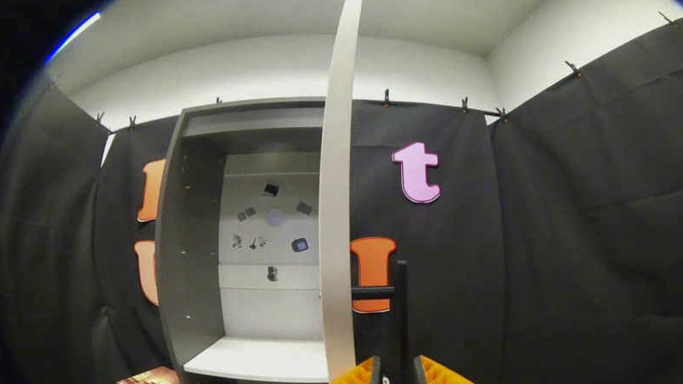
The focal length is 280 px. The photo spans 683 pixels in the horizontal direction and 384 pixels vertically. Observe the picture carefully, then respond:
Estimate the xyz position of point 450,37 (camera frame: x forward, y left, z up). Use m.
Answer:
(1.886, -0.785, 1.533)

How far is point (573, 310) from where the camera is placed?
1.993 ft

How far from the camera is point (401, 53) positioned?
6.181 feet

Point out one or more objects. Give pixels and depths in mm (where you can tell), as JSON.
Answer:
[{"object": "tall dark-grey shoe cabinet", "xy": [199, 265], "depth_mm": 608}, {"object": "white shelf", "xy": [264, 358], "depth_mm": 493}, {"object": "thin black bar handle", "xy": [401, 308]}]

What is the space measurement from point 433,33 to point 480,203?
1.785 m

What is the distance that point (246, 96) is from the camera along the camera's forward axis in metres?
1.543

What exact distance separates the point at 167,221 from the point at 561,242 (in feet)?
3.739

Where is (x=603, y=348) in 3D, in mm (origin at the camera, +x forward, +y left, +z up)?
(431, -777, -505)

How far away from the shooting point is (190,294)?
0.531 metres

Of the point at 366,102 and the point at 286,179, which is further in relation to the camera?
the point at 366,102

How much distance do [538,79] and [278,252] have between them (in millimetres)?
1862

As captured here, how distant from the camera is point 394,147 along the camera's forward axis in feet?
3.804

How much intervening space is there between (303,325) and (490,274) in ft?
2.518

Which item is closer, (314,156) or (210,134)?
(210,134)

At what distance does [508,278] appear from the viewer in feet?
3.157

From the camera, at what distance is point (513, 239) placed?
98.7 centimetres

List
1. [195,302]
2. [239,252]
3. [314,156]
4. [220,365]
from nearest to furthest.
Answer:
[220,365] → [195,302] → [239,252] → [314,156]

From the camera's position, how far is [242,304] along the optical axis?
0.688m
